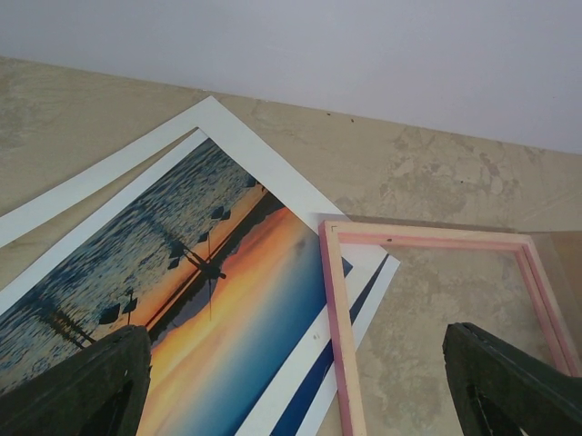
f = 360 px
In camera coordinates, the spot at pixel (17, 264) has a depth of 31.0 cm.
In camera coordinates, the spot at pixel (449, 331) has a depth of 9.0 cm.
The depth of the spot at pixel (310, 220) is 43.0 cm.
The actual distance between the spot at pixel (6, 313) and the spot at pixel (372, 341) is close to 34.4 cm.
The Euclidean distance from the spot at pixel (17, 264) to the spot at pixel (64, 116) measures 17.0 cm.
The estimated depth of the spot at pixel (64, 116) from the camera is 38.5 cm.
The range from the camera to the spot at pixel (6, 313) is 29.2 cm.
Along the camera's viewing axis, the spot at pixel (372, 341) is 38.8 cm out.
